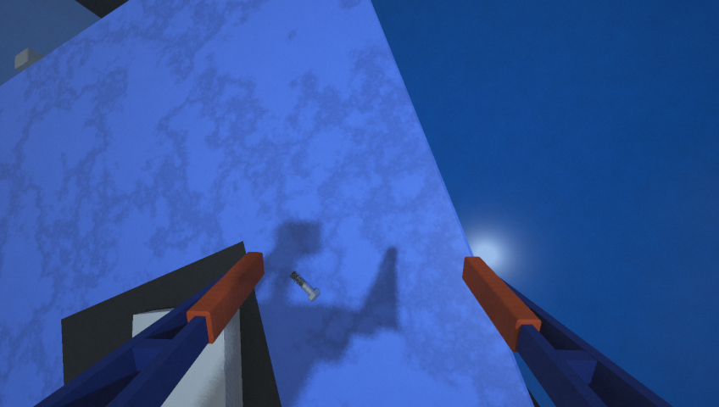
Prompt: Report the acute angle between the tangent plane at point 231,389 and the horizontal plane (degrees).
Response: 90 degrees

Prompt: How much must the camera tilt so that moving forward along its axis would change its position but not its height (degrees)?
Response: 72 degrees

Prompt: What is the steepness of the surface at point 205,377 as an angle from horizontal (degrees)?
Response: 0 degrees

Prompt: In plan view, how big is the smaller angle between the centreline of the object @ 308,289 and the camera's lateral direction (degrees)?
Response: 38 degrees

